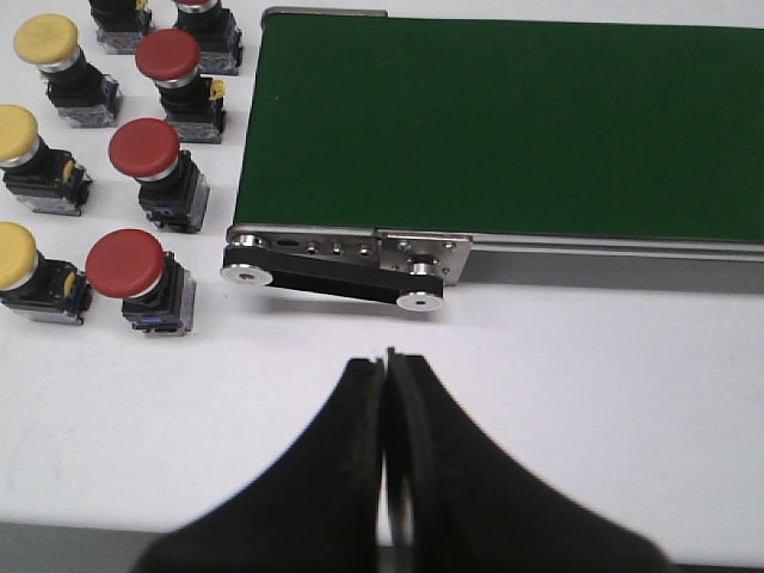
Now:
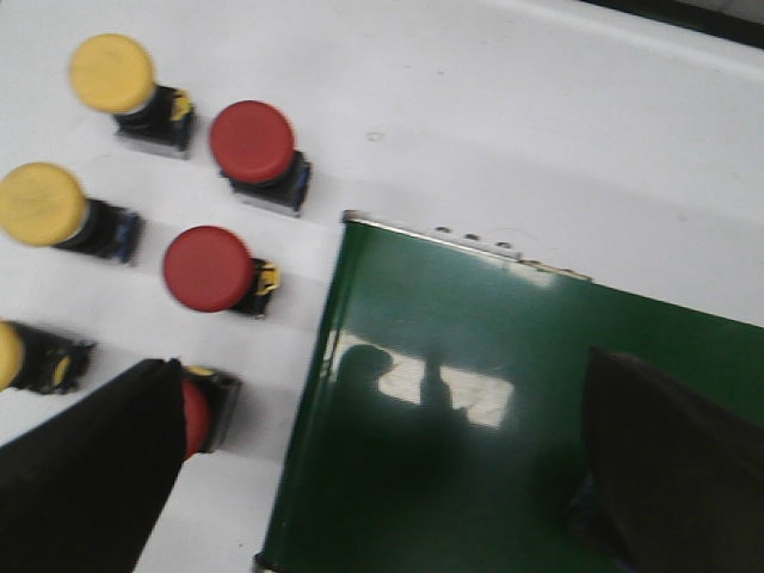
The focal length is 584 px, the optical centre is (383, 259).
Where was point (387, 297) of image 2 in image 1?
[301, 52]
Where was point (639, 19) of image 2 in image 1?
out of view
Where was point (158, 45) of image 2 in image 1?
out of view
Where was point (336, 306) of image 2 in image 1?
[266, 64]
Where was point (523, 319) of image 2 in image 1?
[399, 49]
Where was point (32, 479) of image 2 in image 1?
on the gripper
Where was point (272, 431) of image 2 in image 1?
hidden
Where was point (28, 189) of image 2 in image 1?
[37, 28]
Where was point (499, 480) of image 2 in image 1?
[403, 142]
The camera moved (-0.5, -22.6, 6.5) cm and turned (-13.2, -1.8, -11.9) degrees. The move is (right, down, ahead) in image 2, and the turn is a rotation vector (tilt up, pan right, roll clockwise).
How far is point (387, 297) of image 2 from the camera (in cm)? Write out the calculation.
Match in image 1: (301, 52)
Lens distortion: small
With the camera's turn undone = (301, 52) rotated by (13.2, 1.8, 11.9) degrees = (375, -127)
Parallax in y = -127 − 297 = -424 px
Pixels from centre = -127 − 259 = -386 px
Depth = (focal length × move down − pixels from centre × move ahead) ÷ parallax = (584 × (-22.6) − (-386) × 6.5) ÷ (-424) = (-13198.4 − (-2509)) ÷ (-424) = -10689.4 ÷ (-424) = 25.2 cm
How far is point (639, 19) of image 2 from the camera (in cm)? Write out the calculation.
Match in image 1: out of view, so can't triangulate
Depth ≈ 36.1 cm
